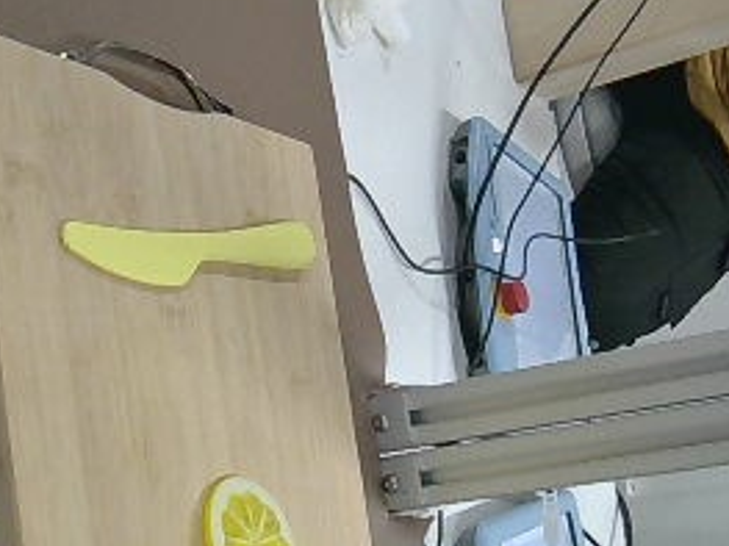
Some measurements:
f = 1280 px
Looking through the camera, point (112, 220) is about 49.6 cm away.
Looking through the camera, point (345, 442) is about 61.7 cm away.
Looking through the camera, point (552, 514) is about 107.9 cm away.
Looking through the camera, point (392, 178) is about 101.4 cm away.
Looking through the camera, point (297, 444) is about 57.8 cm away.
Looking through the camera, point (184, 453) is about 50.3 cm away.
